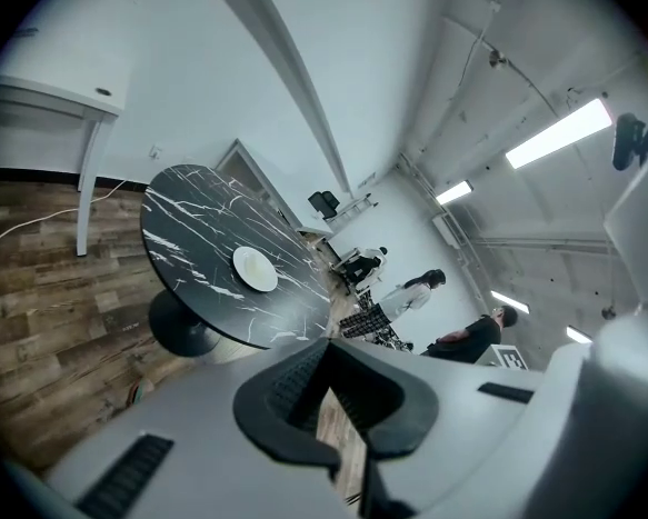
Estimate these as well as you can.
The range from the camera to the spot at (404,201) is 14 feet.
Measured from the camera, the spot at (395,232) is 15 feet away.
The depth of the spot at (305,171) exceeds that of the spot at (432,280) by 1 foot.
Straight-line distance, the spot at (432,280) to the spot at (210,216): 8 feet.
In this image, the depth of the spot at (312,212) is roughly 6 feet.
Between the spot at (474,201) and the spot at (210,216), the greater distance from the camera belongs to the spot at (474,201).
